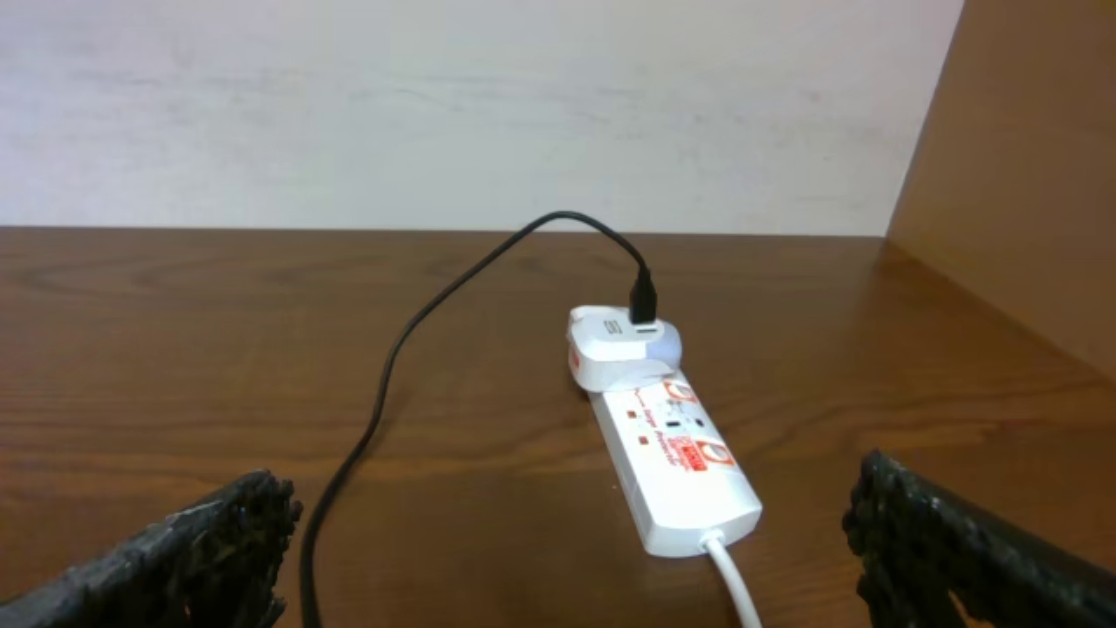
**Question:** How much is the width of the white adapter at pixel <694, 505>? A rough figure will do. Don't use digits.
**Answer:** Six centimetres

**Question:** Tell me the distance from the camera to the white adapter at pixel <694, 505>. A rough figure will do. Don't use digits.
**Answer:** Twenty-nine centimetres

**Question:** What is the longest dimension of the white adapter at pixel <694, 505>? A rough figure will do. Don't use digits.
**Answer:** Fifteen centimetres

